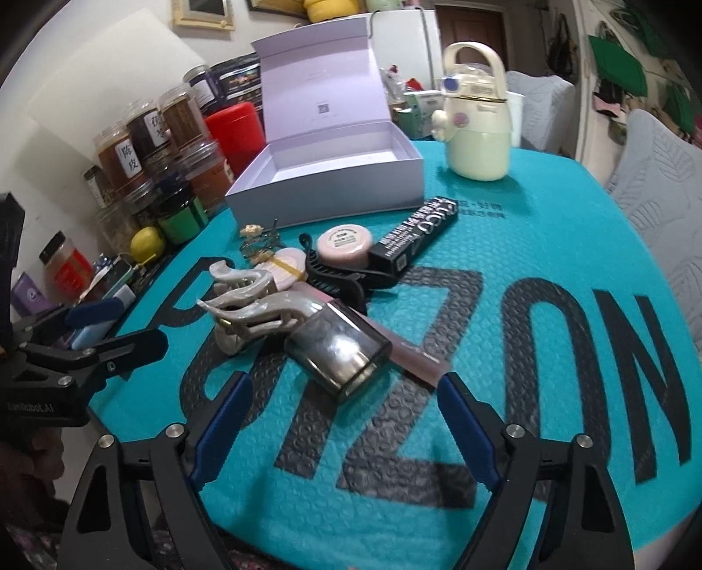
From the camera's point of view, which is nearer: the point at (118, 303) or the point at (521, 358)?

Weighing the point at (118, 303) against the point at (521, 358) for camera distance, the nearer is the point at (521, 358).

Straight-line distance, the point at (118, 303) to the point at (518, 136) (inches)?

In the real scene, the point at (118, 303) and the point at (518, 136) are separated by 25.8in, point to point.

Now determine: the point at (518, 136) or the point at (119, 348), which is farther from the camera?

Of the pair the point at (518, 136) and the point at (119, 348), the one farther out is the point at (518, 136).

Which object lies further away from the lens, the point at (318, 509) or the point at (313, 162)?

From the camera's viewpoint, the farther of the point at (318, 509) and the point at (313, 162) is the point at (313, 162).

